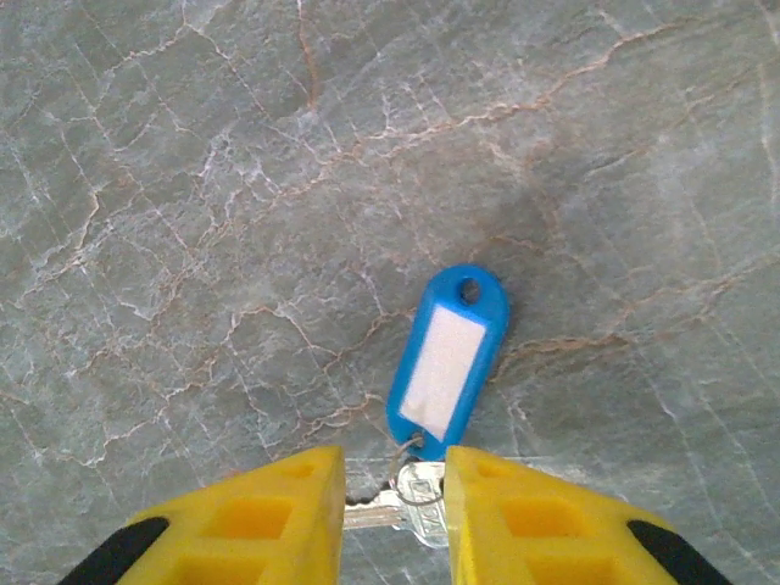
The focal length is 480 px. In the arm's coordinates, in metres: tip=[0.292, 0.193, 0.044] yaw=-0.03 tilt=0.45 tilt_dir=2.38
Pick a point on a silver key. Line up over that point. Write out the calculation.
Silver key: pixel (421, 478)
Going straight down, the gripper lands at: (430, 419)
Error right in the picture ≈ -0.003 m
Error up in the picture ≈ -0.018 m
Picture right, in the arm's axes = (cos(yaw), sin(yaw)) = (cos(-0.03), sin(-0.03)) = (1.000, -0.030)
Picture up, in the arm's axes = (-sin(yaw), cos(yaw)) = (0.030, 1.000)
Move = error right × picture right + error up × picture up = -0.003 × (1.000, -0.030) + (-0.018) × (0.030, 1.000) = (-0.004, -0.018) m
New position = tip + move = (0.292, 0.193) + (-0.004, -0.018) = (0.288, 0.175) m
Distance to move = √((-0.004)² + (-0.018)²) = 0.018 m
Already lined up (within 0.02 m)? 0.018 < 0.02, so yes
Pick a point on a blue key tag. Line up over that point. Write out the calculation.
Blue key tag: pixel (458, 328)
Going straight down, the gripper lands at: (430, 419)
Error right in the picture ≈ 0.006 m
Error up in the picture ≈ 0.023 m
Picture right, in the arm's axes = (cos(yaw), sin(yaw)) = (cos(-0.03), sin(-0.03)) = (1.000, -0.030)
Picture up, in the arm's axes = (-sin(yaw), cos(yaw)) = (0.030, 1.000)
Move = error right × picture right + error up × picture up = 0.006 × (1.000, -0.030) + 0.023 × (0.030, 1.000) = (0.007, 0.023) m
New position = tip + move = (0.292, 0.193) + (0.007, 0.023) = (0.299, 0.216) m
Distance to move = √(0.007² + 0.023²) = 0.024 m
Already lined up (within 0.02 m)? 0.024 ≥ 0.02, so no
